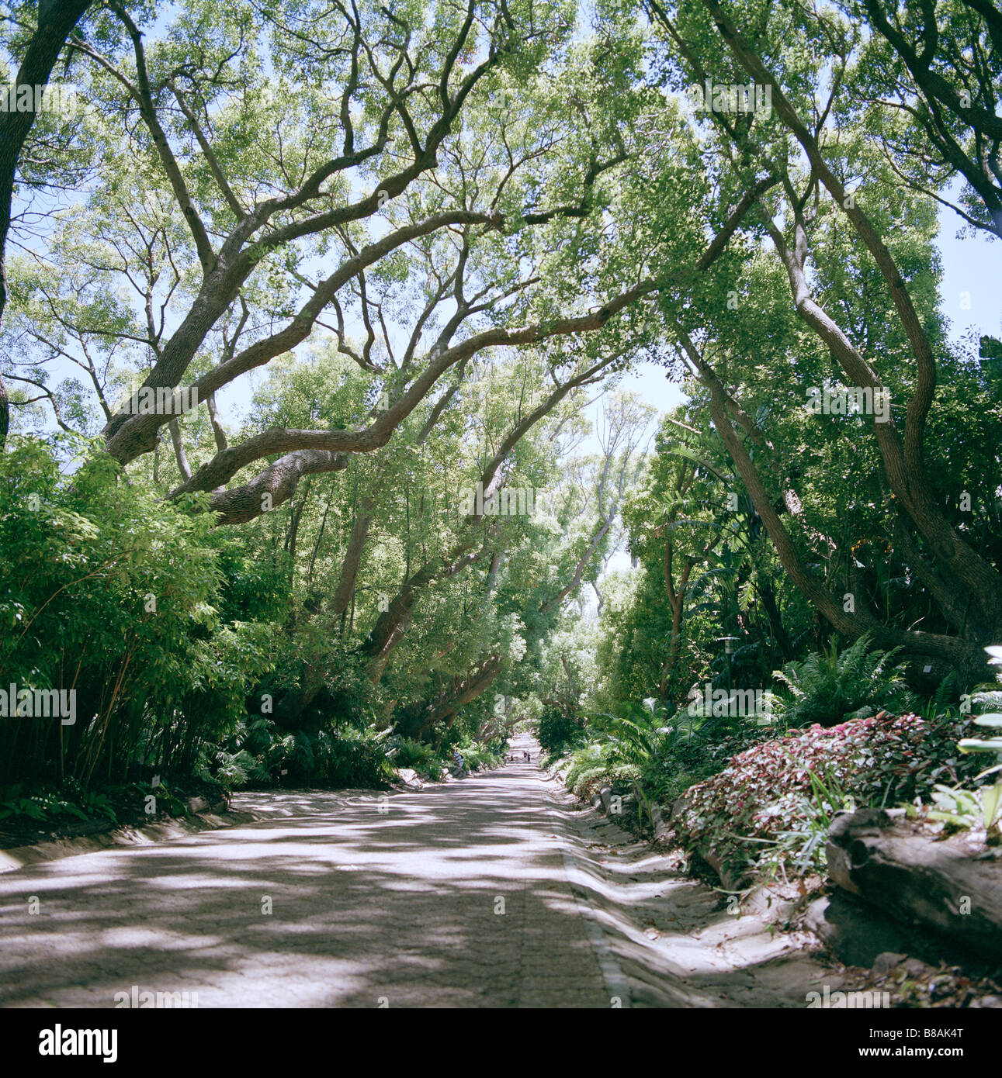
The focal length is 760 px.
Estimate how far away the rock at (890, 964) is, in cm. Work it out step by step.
Edge pixels: (878, 973), (905, 953)
Physical size ≈ 17.4 cm
Size in the image = √((905 - 878)² + (973 - 953)²) = 34 px
Distance from the camera = focal length · physical size / size in the image = 760 · 17.4 / 34 = 388.9 cm
